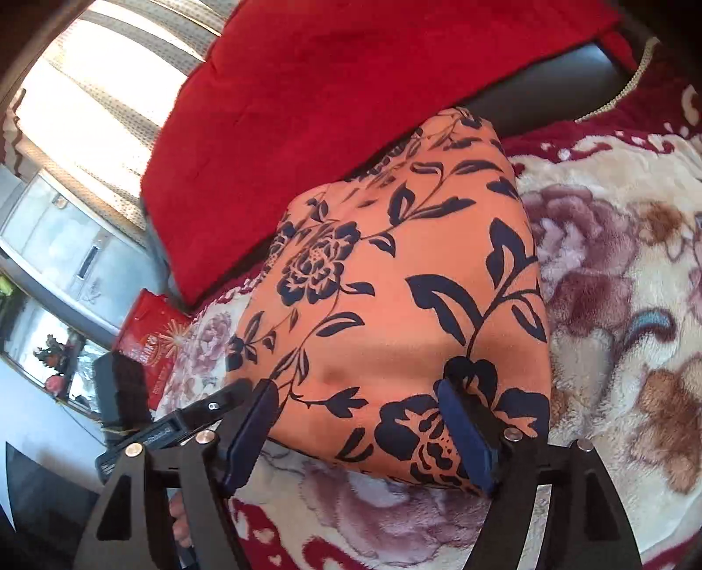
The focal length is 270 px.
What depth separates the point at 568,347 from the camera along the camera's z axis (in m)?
0.099

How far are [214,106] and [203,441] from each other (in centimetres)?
62.7

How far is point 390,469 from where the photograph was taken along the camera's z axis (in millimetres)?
100

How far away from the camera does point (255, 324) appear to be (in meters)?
0.212

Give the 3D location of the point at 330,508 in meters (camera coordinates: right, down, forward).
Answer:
(-0.014, 0.140, 0.127)

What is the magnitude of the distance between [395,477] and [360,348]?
66 millimetres

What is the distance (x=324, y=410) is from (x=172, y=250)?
2.778ft

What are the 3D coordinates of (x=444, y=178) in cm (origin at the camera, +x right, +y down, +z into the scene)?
(5.9, -6.9, 15.5)

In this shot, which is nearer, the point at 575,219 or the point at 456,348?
the point at 456,348

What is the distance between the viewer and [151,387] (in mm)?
561

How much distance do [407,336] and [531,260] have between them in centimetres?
6.6

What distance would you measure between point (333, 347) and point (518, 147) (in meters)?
0.266

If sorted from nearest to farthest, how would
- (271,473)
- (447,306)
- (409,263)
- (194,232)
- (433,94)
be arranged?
(447,306)
(409,263)
(271,473)
(433,94)
(194,232)

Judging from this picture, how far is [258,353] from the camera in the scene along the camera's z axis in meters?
0.191

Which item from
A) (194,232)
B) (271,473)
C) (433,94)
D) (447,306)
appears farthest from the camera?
(194,232)

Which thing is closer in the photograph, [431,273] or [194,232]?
[431,273]

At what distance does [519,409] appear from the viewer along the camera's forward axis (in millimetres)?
76

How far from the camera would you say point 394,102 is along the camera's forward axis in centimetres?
29.2

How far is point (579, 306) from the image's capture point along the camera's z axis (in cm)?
10.5

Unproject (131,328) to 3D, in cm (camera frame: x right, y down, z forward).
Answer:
(-61.4, 10.6, 56.5)

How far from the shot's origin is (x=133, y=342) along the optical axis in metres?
0.557

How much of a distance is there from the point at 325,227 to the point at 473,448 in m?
0.194

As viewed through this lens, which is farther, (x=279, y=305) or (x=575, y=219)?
(x=279, y=305)
